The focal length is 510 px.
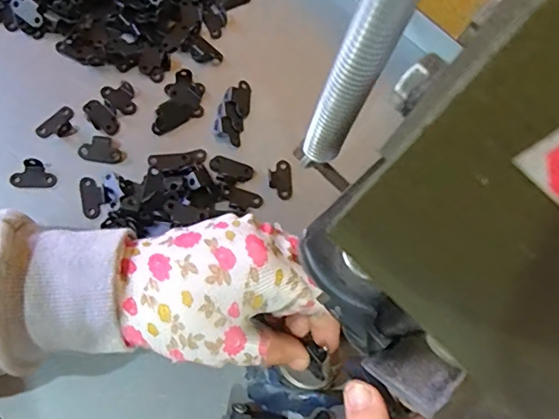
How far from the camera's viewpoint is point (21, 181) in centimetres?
32.4

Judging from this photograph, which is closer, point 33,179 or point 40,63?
point 33,179

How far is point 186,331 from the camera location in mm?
239

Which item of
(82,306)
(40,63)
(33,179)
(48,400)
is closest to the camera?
(82,306)

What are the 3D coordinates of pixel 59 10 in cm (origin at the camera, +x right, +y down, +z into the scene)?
(-16.1, -14.5, 36.5)

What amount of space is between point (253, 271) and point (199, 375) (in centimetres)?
10.4

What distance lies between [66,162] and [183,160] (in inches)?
3.12

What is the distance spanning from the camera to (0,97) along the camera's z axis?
1.124ft

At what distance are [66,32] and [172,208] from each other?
16.0cm

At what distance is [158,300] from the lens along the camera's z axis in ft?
0.770

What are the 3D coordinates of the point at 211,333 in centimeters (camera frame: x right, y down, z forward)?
(-3.4, 6.0, 24.3)

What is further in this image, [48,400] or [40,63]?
[40,63]

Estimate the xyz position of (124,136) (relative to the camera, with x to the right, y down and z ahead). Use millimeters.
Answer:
(-110, -51, 351)

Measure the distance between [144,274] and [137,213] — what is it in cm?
8.9

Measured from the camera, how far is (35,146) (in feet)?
1.097

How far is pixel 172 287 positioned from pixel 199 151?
143 mm

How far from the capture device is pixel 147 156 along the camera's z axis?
1.137ft

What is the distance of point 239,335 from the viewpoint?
252 millimetres

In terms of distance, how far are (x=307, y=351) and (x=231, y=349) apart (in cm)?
5.5

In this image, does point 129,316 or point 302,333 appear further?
point 302,333

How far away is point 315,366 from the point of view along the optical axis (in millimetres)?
297

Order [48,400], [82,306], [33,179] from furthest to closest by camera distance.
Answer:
[33,179], [48,400], [82,306]

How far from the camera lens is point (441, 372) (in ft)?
0.617
